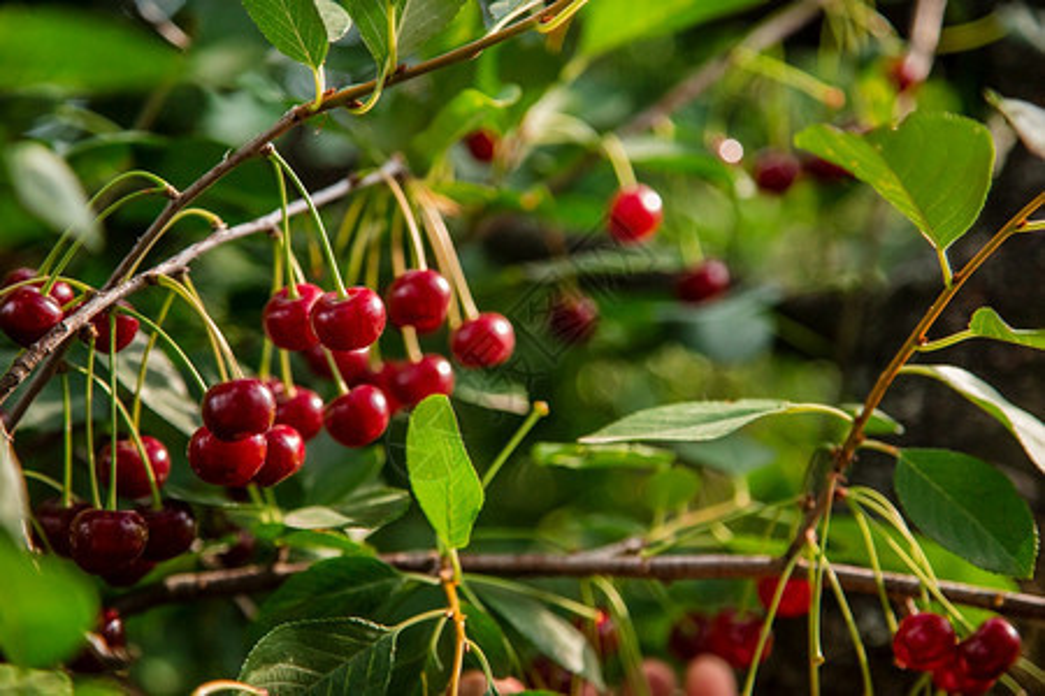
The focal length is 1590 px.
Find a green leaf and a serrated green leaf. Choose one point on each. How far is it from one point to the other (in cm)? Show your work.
Green leaf: pixel (690, 421), depth: about 41.3 cm
Serrated green leaf: pixel (918, 168), depth: about 40.0 cm
Difference in the image plane: about 8.5 cm
Depth difference = 41.3 - 40.0 = 1.3 cm
Distance = sqrt(difference in the image plane^2 + depth difference^2) = sqrt(8.5^2 + 1.3^2) = 8.6 cm
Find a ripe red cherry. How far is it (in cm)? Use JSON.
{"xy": [107, 539], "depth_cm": 38.0}
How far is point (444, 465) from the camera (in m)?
0.393
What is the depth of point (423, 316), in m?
0.428
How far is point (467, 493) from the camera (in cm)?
40.1
